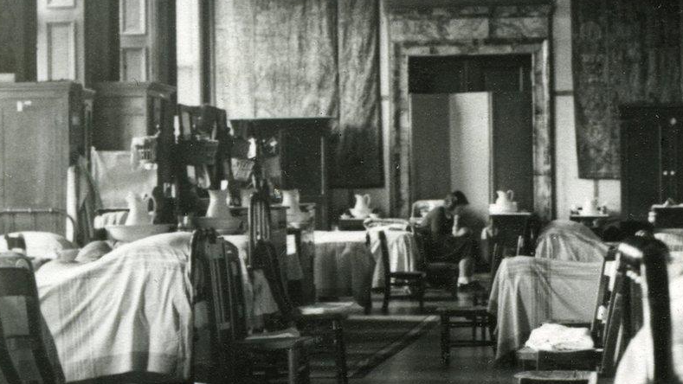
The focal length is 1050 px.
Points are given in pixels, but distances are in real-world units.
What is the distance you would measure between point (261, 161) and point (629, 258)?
268 inches

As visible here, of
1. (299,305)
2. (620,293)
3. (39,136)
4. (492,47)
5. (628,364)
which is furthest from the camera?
(492,47)

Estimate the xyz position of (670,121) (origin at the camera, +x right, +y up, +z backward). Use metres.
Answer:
(4.62, 0.99, -14.84)

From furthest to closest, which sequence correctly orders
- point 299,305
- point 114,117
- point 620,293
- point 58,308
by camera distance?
point 114,117 → point 299,305 → point 58,308 → point 620,293

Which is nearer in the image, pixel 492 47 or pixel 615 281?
pixel 615 281

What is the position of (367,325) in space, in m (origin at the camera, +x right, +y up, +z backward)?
(0.25, -1.26, -9.96)

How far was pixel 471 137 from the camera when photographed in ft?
52.1

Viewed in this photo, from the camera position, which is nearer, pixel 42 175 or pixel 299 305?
pixel 299 305

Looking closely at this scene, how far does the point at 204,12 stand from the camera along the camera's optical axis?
15.9 metres

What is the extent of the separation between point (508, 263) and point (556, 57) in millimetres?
9072

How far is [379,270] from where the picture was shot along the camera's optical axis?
38.4ft

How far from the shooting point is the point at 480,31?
15478 millimetres

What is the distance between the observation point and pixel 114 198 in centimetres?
923

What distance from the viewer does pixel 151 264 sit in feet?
16.2

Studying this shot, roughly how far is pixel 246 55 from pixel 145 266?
1142cm

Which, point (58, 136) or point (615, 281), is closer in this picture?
point (615, 281)

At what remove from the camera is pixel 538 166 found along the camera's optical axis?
15.5 meters

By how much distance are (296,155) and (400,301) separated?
375 centimetres

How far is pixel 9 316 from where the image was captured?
3.38 meters

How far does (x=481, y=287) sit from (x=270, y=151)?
2.99 m

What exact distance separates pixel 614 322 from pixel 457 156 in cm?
1308

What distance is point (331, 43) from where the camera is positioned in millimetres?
15888

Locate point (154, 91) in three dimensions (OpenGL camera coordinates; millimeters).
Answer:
(-1867, 1007, -10480)
